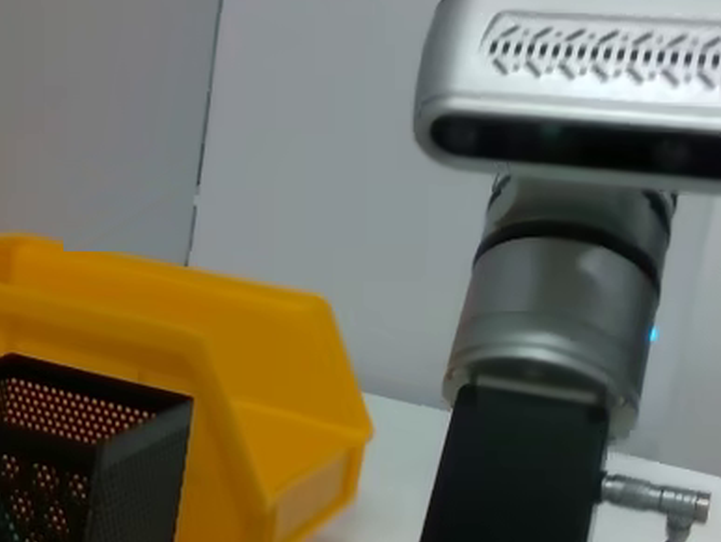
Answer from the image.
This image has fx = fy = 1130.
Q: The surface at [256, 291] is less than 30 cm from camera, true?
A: No.
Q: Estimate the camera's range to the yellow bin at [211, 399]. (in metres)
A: 0.424 m.
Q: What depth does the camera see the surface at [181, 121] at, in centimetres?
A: 90.1 cm.
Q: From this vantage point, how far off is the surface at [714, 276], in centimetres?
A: 258.1 cm.
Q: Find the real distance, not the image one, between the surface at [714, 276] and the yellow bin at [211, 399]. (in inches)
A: 91.0 in.
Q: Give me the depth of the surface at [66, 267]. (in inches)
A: 23.1 in.
